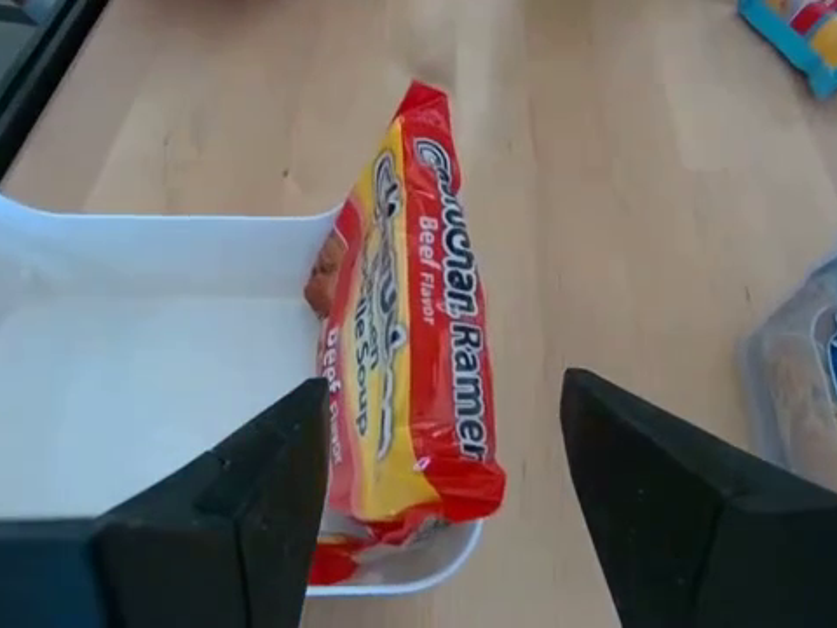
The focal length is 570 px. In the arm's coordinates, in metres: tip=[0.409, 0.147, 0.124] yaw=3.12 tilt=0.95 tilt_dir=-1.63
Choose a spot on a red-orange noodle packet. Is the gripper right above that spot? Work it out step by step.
Red-orange noodle packet: pixel (412, 314)
Going straight down, the gripper lands at: (424, 449)
Gap right in the image ≈ -0.002 m
Gap up in the image ≈ 0.033 m
Image right, in the arm's axes = (cos(yaw), sin(yaw)) = (cos(3.12), sin(3.12)) = (-1.000, 0.022)
Image up, in the arm's axes = (-sin(yaw), cos(yaw)) = (-0.022, -1.000)
Move = gap right × image right + gap up × image up = -0.002 × (-1.000, 0.022) + 0.033 × (-0.022, -1.000) = (0.001, -0.033) m
New position = tip + move = (0.409, 0.147) + (0.001, -0.033) = (0.410, 0.114) m
Length of the move = √(0.001² + (-0.033)²) = 0.033 m
Lined up (within 0.02 m)? 0.033 ≥ 0.02, so no
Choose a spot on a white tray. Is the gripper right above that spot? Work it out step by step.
White tray: pixel (35, 262)
Going straight down, the gripper lands at: (424, 449)
Gap right in the image ≈ -0.150 m
Gap up in the image ≈ 0.102 m
Image right, in the arm's axes = (cos(yaw), sin(yaw)) = (cos(3.12), sin(3.12)) = (-1.000, 0.022)
Image up, in the arm's axes = (-sin(yaw), cos(yaw)) = (-0.022, -1.000)
Move = gap right × image right + gap up × image up = -0.150 × (-1.000, 0.022) + 0.102 × (-0.022, -1.000) = (0.148, -0.105) m
New position = tip + move = (0.409, 0.147) + (0.148, -0.105) = (0.557, 0.042) m
Length of the move = √(0.148² + (-0.105)²) = 0.181 m
Lined up (within 0.02 m)? 0.181 ≥ 0.02, so no
